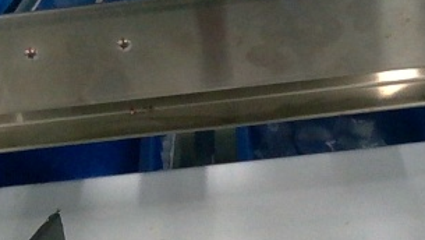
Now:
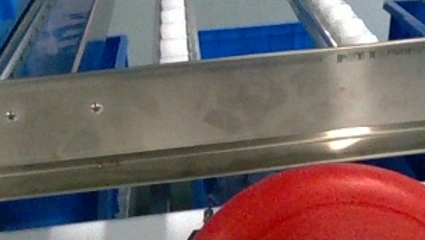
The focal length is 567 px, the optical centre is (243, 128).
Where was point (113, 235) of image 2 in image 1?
[149, 188]
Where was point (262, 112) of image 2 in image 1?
[313, 48]
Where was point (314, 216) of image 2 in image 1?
moved
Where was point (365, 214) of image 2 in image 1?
moved
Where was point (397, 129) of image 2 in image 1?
out of view
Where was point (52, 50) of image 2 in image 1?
out of view
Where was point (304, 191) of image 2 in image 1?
moved
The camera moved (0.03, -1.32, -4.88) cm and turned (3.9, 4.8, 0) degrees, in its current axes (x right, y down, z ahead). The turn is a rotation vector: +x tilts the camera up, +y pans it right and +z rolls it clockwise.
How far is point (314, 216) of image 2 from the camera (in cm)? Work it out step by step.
Same point in image 1: it moved, so can't triangulate
Depth by eye: about 6.5 cm
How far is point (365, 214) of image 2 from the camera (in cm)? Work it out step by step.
Same point in image 1: it moved, so can't triangulate
Depth by eye: about 6.4 cm
